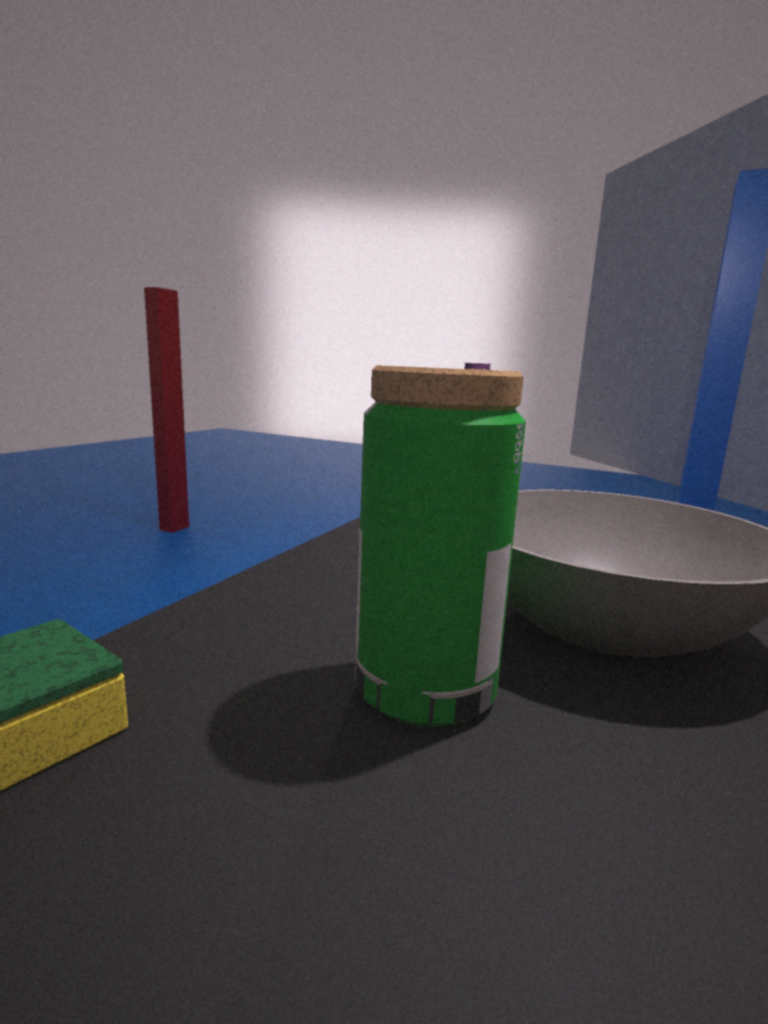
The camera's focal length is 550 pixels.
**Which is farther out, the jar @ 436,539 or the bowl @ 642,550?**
the bowl

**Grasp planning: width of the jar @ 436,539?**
approximately 6.5 cm

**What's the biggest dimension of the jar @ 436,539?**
approximately 14.9 cm

